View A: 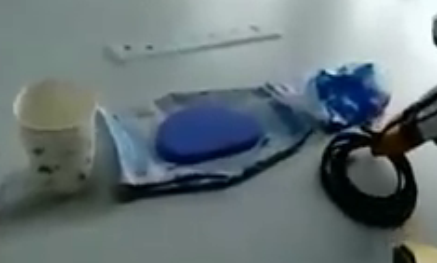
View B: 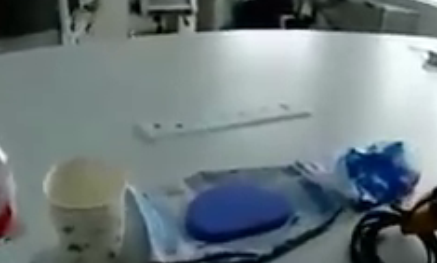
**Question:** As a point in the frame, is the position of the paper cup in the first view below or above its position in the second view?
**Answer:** above

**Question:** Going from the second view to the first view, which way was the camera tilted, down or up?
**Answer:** down

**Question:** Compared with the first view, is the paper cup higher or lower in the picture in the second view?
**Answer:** lower

